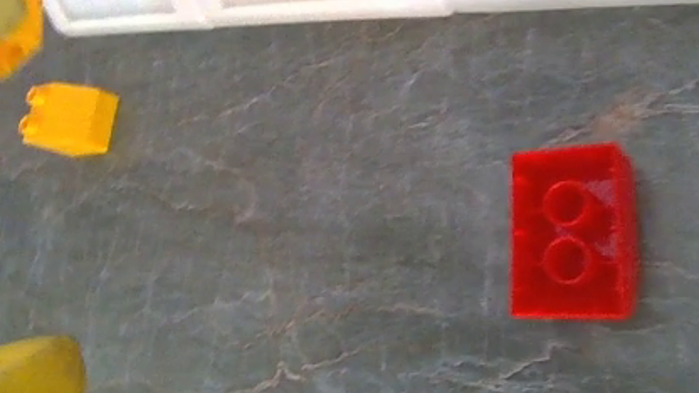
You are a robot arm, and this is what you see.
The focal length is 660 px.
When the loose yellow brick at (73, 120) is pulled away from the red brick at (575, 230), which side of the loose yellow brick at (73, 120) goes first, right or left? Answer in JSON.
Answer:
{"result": "left"}
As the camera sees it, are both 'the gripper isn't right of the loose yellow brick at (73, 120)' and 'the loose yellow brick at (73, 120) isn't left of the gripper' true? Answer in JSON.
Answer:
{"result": "no"}
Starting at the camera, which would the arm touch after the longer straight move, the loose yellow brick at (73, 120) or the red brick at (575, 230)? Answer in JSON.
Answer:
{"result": "the loose yellow brick"}
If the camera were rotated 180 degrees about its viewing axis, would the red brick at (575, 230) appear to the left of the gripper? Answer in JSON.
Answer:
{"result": "yes"}
